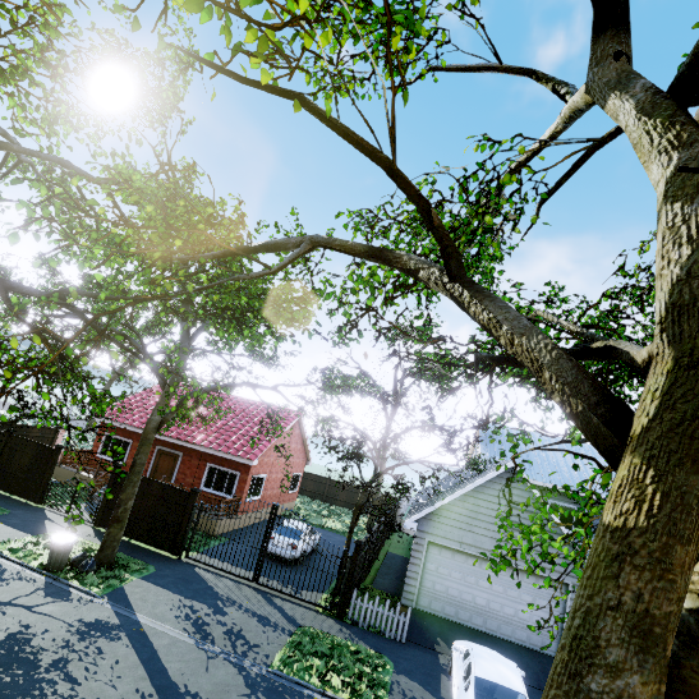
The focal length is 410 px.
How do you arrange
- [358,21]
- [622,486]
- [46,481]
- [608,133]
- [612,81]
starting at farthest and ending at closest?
[46,481]
[358,21]
[608,133]
[612,81]
[622,486]

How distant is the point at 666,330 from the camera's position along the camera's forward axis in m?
2.28

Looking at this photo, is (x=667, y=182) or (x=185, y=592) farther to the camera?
(x=185, y=592)

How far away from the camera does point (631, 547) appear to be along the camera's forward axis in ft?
6.25

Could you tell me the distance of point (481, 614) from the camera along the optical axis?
14.7 metres

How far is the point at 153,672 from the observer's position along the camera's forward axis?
870cm

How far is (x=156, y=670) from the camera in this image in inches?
347

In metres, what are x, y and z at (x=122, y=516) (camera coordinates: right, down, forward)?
(-7.70, 5.67, 13.38)

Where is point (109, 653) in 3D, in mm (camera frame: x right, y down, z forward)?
(-5515, 6978, 8934)

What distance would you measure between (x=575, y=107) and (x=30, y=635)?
1433cm

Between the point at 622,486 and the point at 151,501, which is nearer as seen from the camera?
the point at 622,486

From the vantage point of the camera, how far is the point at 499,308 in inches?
131

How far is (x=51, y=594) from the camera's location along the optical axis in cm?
1071

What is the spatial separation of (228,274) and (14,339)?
462 cm

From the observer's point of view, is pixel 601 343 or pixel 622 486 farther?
pixel 601 343

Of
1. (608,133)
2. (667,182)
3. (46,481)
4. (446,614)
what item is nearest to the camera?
(667,182)

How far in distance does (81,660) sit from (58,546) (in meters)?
4.67

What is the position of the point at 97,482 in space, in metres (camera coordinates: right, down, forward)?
(-12.49, 6.61, 19.63)

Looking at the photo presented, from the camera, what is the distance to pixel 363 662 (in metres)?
11.4

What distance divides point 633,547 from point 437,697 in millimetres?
12129

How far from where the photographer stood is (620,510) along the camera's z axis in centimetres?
204

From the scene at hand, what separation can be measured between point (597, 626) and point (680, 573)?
441 mm

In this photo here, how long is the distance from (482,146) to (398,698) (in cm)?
1250
